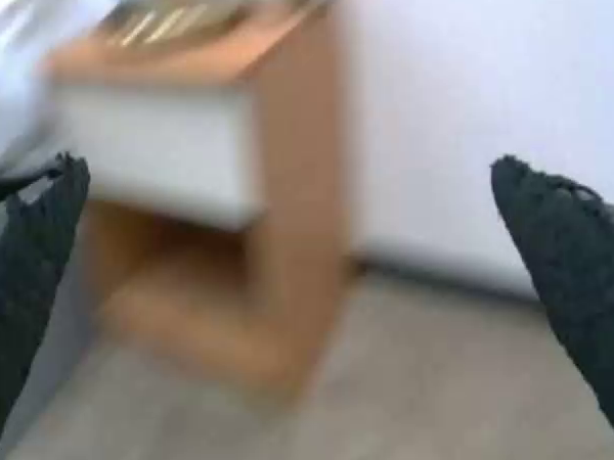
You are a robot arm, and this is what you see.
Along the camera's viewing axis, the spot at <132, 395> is 85.6 cm out.
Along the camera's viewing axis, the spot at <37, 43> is 80.1 cm out.
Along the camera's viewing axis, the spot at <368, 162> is 94.3 cm out.
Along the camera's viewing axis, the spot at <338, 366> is 88.0 cm out.
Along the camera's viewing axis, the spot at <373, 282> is 102.6 cm out.
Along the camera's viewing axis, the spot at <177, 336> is 86.5 cm out.
